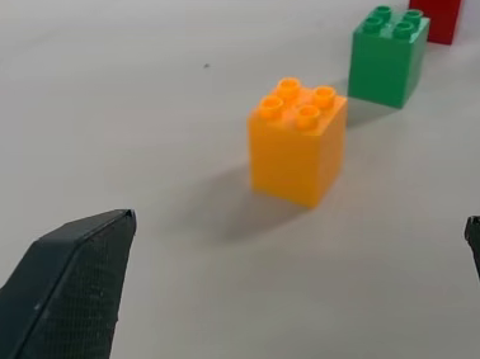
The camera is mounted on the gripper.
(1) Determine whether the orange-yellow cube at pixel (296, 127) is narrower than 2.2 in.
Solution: Yes
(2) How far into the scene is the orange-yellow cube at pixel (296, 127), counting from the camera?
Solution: 18.8 cm
